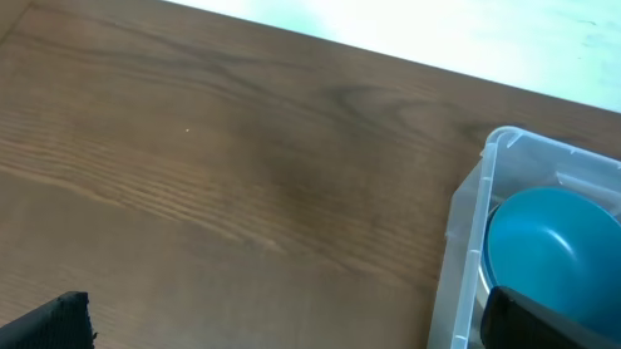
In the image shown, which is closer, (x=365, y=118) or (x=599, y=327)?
(x=599, y=327)

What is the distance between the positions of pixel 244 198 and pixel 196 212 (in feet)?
0.210

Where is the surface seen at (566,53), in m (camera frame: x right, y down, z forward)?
(0.356, -0.170, 0.591)

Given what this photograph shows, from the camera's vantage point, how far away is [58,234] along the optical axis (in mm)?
483

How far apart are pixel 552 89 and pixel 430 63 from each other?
189 millimetres

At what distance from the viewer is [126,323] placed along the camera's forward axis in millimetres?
453

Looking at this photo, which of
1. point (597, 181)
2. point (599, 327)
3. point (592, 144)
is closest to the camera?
point (599, 327)

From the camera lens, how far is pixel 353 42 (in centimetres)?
65.5

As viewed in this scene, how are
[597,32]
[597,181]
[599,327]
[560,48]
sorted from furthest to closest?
[560,48] > [597,32] > [597,181] > [599,327]

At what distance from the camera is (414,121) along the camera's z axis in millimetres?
618

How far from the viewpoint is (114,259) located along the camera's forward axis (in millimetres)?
480

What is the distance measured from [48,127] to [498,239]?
0.609 meters

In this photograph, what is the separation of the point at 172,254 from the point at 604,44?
627 millimetres

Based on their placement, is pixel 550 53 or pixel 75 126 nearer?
pixel 75 126

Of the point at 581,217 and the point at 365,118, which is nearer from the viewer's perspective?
the point at 581,217

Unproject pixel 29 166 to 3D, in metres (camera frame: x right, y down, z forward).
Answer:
(-0.375, -0.011, 0.512)

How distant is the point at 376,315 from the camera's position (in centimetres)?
49.5

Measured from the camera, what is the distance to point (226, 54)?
62.5 centimetres

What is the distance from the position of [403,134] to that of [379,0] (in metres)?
0.193

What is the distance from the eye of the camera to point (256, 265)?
50.0cm

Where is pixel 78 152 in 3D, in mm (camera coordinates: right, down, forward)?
(-316, -30, 529)

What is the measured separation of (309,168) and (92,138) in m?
0.303

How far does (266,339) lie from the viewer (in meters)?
0.467
